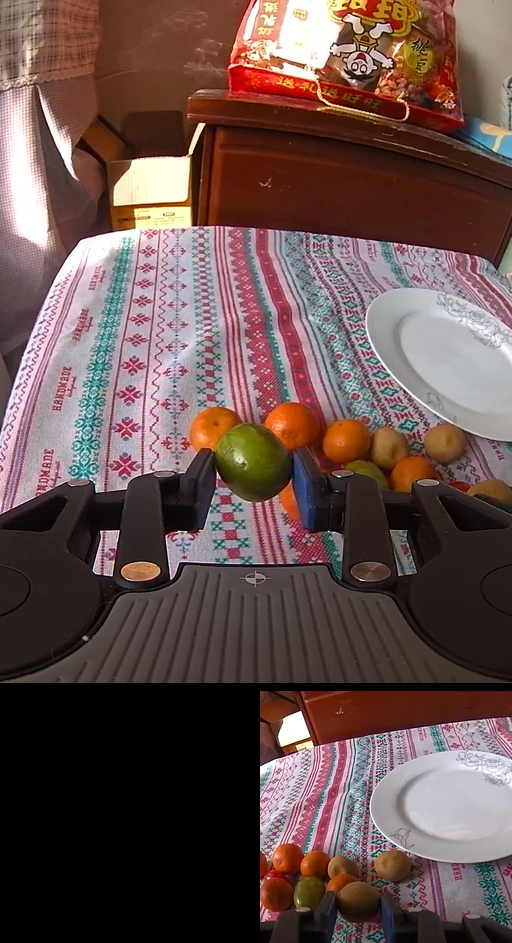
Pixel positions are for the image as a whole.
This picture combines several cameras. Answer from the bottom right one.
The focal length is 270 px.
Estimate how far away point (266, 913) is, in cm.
24.3
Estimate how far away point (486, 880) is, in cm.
20.4
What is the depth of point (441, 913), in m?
0.19
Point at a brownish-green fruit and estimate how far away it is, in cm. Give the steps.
Position in the image: (359, 901)
Opposite edges: (358, 881), (358, 923)
Apparent size = 923 - 881 = 42 px
Physical size: about 2.3 cm
Depth = focal length * physical size / apparent size = 270 * 2.3 / 42 = 14.8 cm
